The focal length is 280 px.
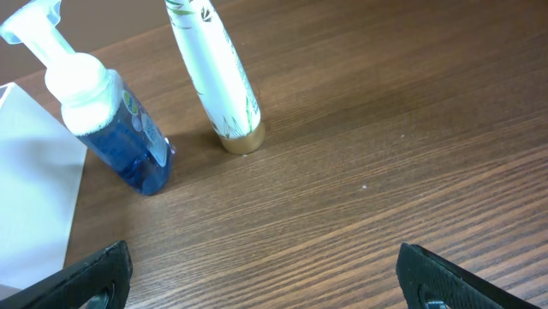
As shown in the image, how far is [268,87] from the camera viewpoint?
1.141 feet

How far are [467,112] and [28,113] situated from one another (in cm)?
42.7

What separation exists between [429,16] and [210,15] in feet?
1.078

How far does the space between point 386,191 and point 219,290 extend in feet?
0.505

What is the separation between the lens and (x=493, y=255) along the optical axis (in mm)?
186

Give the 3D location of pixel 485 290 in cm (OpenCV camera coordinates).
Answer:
(4.9, 3.1, 6.2)

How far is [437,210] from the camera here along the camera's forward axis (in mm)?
212

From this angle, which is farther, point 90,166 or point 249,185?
point 90,166

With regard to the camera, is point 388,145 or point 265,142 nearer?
point 388,145

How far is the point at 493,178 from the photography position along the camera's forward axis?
0.715 ft

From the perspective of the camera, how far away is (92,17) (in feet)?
1.639

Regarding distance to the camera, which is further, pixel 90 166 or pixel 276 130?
pixel 90 166

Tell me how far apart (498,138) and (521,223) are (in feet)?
0.260

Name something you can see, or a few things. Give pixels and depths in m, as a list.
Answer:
- white tube (217, 77): 0.214 m
- blue pump bottle (112, 120): 0.217 m

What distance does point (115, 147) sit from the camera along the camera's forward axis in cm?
22.9

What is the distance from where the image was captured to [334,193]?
239mm

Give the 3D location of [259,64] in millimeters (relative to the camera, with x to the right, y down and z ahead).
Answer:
(-17, -123, 385)

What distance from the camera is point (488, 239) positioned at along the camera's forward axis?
0.192m
